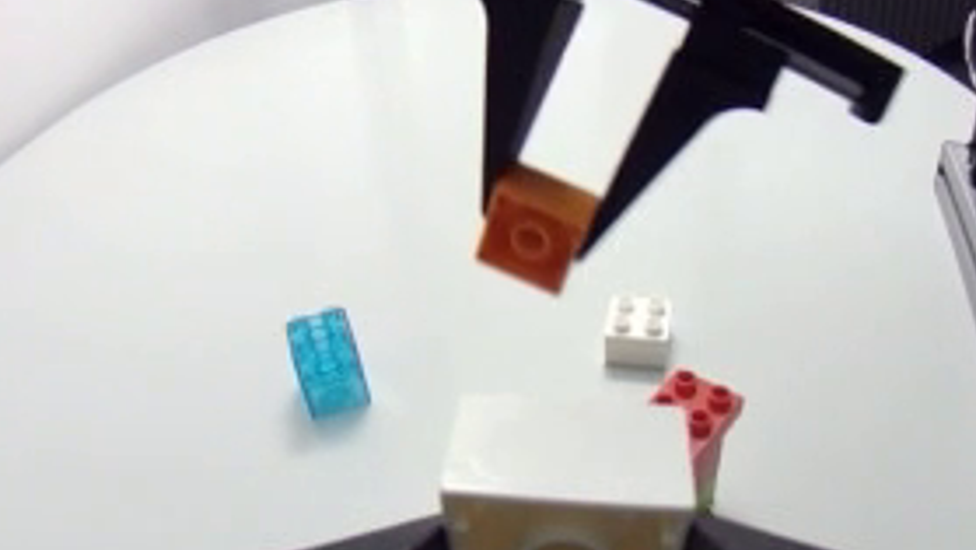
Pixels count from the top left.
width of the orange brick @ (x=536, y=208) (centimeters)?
3.1 cm
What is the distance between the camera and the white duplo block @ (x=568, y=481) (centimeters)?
9.9 cm
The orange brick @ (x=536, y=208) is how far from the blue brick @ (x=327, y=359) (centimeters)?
16.8 cm
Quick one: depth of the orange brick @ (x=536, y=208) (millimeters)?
241 mm
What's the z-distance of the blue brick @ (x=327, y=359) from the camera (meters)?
0.363 m
